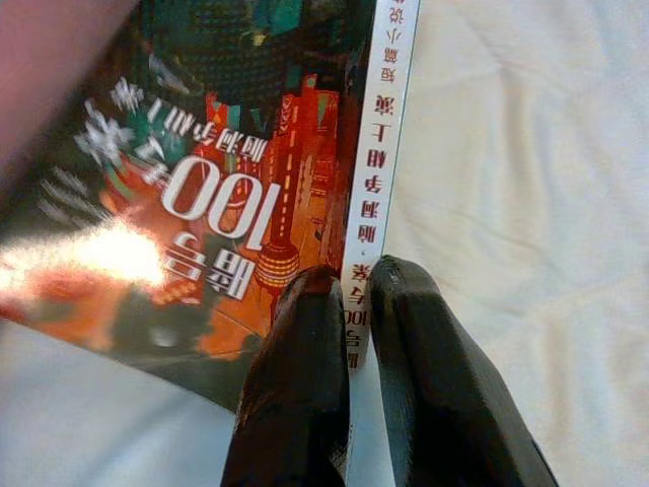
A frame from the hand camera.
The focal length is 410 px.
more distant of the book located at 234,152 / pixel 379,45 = book located at 234,152
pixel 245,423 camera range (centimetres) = 6
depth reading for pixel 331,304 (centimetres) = 8
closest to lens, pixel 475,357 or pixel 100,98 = pixel 475,357
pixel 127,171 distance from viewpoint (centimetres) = 13
